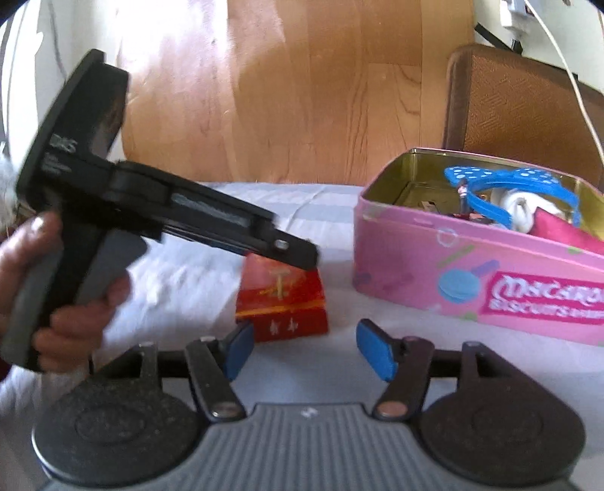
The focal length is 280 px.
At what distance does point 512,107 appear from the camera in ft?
1.000

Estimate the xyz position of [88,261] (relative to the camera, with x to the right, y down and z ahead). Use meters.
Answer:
(-0.112, 0.000, 0.111)

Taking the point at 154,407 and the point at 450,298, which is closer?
the point at 154,407

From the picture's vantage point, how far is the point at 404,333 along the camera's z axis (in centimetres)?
16.7

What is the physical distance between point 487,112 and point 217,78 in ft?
1.513

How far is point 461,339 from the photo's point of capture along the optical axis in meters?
0.156

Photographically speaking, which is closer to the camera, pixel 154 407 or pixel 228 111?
pixel 154 407

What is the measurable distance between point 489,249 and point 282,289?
0.129 m

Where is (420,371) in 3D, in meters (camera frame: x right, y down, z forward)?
(0.031, 0.031, 0.071)

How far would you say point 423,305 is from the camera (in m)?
0.181

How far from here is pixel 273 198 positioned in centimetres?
41.3

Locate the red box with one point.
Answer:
(283, 302)

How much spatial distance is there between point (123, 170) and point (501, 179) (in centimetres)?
34.2

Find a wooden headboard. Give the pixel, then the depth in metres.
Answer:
[302,94], 0.408 metres

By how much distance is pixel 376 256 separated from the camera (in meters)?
0.182

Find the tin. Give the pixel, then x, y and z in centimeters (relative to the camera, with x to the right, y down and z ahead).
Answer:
[415, 264], at (6.8, 0.3, 17.1)

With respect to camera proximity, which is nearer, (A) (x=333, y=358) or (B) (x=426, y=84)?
(A) (x=333, y=358)

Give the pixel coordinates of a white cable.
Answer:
(578, 87)

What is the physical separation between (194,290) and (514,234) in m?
0.233

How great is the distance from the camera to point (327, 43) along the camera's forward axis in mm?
343

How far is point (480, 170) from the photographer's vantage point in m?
0.287

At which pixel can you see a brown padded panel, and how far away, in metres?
(521, 102), 0.294 metres
